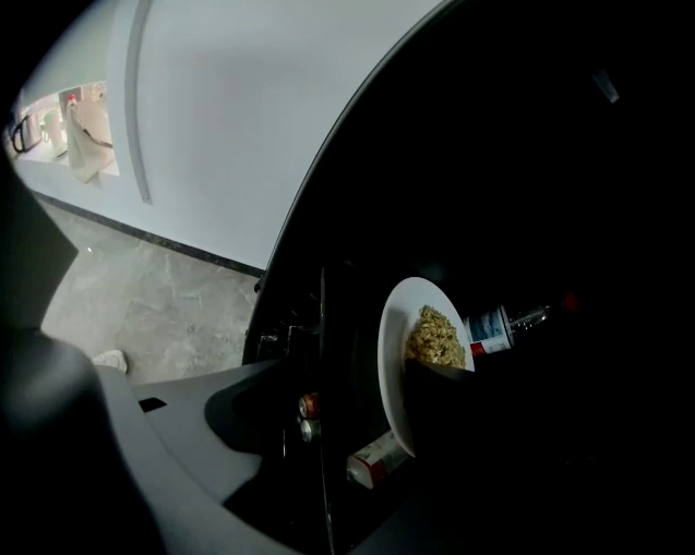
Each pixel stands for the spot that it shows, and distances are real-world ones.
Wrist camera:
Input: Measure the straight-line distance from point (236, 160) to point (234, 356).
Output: 68.8 centimetres
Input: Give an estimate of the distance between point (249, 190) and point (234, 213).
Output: 11.8 centimetres
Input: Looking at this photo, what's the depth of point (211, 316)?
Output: The camera is 58.1 centimetres from point (211, 316).
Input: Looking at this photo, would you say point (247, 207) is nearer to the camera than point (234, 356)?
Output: Yes.
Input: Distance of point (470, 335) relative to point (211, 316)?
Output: Somewhere around 85.7 centimetres.
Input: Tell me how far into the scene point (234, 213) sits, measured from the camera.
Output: 45.7 centimetres, roughly.
